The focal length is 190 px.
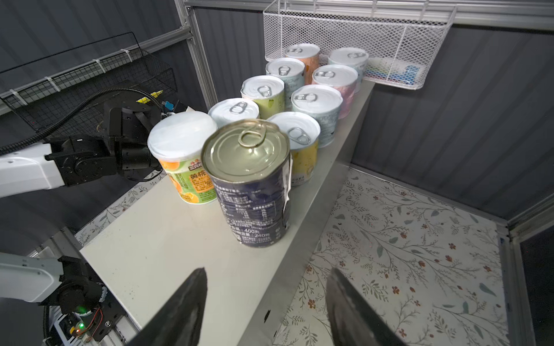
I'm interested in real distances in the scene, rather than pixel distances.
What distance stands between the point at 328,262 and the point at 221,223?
406mm

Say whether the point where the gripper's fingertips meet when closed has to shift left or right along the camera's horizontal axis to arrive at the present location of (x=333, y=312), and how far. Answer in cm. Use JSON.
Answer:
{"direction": "right", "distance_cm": 3.1}

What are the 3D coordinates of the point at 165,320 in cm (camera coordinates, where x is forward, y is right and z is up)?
(6.3, -3.3, -4.6)

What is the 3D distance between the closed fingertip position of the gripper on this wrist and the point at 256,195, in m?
0.07

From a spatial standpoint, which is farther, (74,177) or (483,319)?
(483,319)

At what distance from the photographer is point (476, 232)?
54.4cm

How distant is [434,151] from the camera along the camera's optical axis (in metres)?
0.57

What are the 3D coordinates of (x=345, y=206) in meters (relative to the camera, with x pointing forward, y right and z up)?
(0.630, 0.256, -0.114)

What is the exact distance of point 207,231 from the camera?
0.23 m

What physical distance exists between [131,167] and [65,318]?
438 mm

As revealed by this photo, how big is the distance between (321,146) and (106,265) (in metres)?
0.31

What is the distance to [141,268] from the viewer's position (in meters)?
0.21

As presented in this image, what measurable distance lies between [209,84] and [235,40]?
279 millimetres

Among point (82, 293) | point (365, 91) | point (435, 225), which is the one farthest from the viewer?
point (435, 225)

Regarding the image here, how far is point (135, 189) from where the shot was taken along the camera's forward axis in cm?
75.1

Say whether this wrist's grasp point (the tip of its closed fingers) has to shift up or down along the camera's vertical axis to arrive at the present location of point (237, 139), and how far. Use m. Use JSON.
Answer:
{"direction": "up", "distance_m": 0.074}

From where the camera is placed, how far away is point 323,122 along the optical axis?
10.84 inches

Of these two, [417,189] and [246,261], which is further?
[417,189]

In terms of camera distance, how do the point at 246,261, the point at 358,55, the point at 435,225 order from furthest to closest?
the point at 435,225 → the point at 358,55 → the point at 246,261

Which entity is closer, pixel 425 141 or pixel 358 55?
pixel 358 55

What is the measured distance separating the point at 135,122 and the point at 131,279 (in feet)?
0.85

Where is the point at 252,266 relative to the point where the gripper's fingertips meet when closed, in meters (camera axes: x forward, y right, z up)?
(0.105, -0.014, -0.043)

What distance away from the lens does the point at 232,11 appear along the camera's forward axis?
0.65 metres

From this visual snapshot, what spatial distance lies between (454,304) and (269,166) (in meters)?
0.60

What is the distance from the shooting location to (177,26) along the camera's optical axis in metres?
0.75

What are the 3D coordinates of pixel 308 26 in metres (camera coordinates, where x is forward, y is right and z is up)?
(0.436, 0.093, 0.299)

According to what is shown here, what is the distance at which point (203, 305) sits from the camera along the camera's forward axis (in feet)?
0.30
